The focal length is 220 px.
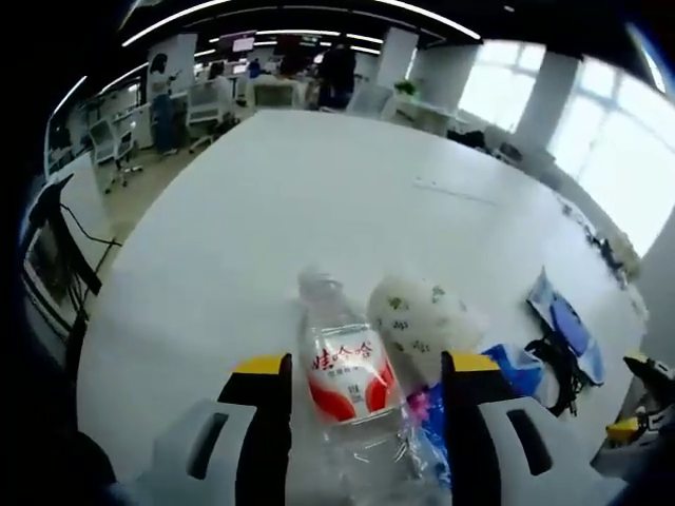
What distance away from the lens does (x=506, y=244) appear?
346 mm

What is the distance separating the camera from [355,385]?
0.101 m

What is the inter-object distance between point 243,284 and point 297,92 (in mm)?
2052

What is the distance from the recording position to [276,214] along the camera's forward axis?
0.873 ft

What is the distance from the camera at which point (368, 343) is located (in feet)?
0.395

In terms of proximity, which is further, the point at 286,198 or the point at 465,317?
the point at 286,198

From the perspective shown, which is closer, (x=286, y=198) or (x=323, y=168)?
(x=286, y=198)

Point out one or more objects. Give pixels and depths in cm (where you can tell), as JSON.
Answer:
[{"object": "clear plastic water bottle", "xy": [346, 385]}, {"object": "white table", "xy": [295, 200], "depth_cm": 29.4}, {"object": "black cable", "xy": [556, 353]}, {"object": "blue wipes pack", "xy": [570, 322]}]

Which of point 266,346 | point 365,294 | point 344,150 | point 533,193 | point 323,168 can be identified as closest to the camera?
point 266,346

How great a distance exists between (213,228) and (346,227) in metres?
0.167

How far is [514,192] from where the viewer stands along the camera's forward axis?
61.2 cm

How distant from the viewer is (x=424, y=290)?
0.150 m

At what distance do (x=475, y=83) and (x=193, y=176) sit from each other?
4.637 m

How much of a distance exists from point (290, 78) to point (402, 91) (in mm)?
1998

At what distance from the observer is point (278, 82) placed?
1.409 meters

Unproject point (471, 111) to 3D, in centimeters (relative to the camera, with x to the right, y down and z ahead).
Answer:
(203.0, -269.9, 303.1)

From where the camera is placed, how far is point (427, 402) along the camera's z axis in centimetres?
14.3

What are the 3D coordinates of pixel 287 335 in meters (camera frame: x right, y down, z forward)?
(-0.059, 0.061, 0.168)
